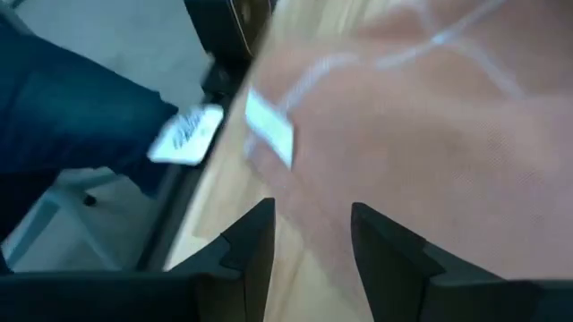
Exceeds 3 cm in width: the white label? No
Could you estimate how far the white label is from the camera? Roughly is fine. 16 cm
